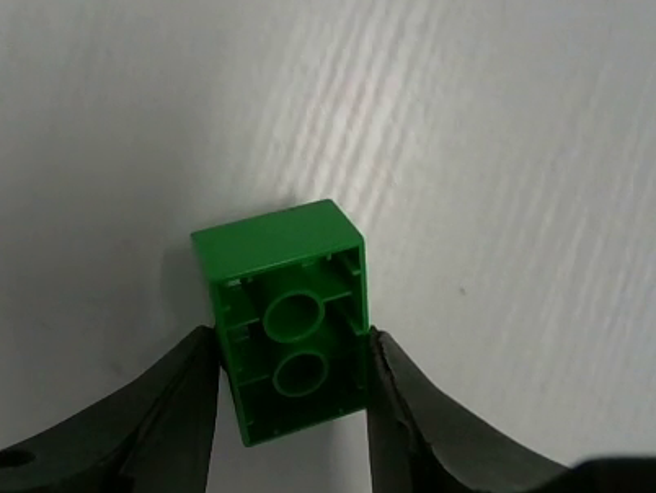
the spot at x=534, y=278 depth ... 18 cm
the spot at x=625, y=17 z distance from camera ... 18 cm
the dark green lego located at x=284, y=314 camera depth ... 13 cm
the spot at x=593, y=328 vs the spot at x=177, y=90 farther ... The spot at x=593, y=328
